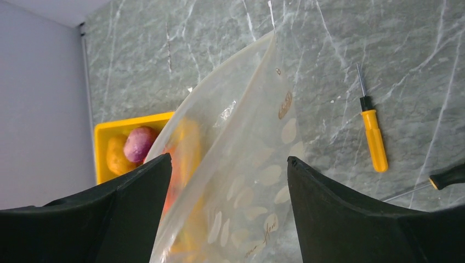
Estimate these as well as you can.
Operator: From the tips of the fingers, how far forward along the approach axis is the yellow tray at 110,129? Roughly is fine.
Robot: 0.23 metres.
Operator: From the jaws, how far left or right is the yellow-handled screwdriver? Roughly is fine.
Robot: 0.17 metres right.
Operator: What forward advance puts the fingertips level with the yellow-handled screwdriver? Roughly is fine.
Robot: 0.13 metres.
